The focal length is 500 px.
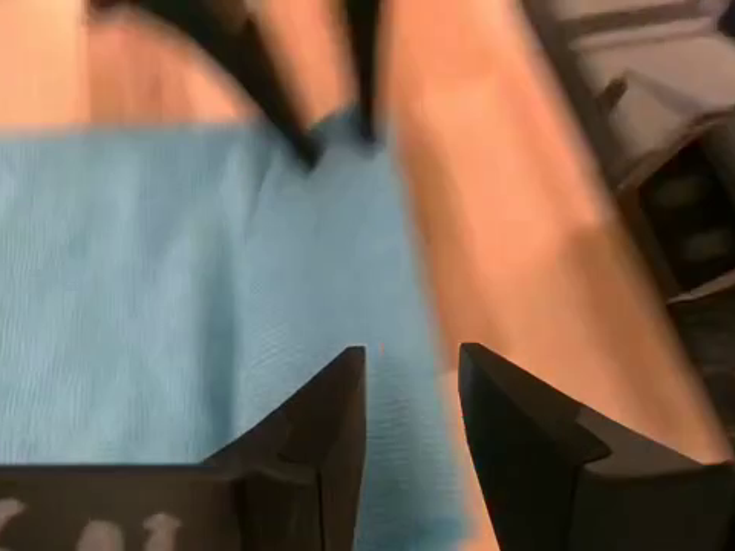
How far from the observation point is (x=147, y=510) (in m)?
0.035

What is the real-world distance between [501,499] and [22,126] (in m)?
0.213

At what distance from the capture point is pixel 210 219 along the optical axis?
0.177 m

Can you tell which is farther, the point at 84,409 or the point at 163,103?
the point at 163,103

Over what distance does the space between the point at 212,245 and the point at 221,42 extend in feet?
0.218

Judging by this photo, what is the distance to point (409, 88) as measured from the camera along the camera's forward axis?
0.681 ft

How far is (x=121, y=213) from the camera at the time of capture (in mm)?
177

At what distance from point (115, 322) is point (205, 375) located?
37 millimetres

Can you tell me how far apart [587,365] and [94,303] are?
0.168 metres

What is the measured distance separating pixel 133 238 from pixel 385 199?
90mm

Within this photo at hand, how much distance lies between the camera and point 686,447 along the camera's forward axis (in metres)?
0.159

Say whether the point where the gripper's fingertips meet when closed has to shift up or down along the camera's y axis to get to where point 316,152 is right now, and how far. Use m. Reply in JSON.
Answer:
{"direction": "up", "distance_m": 0.064}

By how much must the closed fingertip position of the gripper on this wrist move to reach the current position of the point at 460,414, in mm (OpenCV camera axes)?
(20, 23, 46)

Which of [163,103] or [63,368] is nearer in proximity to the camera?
[63,368]

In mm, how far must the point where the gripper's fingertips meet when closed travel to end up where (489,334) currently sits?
70

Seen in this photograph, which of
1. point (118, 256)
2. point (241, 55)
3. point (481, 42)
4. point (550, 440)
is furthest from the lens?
point (481, 42)

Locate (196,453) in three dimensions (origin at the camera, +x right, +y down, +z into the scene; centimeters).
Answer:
(-5.1, 5.4, 14.7)

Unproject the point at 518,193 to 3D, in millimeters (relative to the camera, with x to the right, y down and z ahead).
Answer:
(59, -32, 193)

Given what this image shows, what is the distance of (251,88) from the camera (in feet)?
0.490

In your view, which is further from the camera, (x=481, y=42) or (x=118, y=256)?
(x=481, y=42)

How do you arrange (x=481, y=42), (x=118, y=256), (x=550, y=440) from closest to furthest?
(x=550, y=440) → (x=118, y=256) → (x=481, y=42)

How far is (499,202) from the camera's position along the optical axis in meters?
0.191

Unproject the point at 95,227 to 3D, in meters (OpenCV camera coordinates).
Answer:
(-0.096, -0.017, 0.174)

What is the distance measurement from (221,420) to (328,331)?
42 mm

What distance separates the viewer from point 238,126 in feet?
0.626

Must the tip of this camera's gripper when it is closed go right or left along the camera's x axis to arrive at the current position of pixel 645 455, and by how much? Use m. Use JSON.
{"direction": "right", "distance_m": 0.024}

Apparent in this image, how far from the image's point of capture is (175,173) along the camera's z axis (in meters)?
0.183
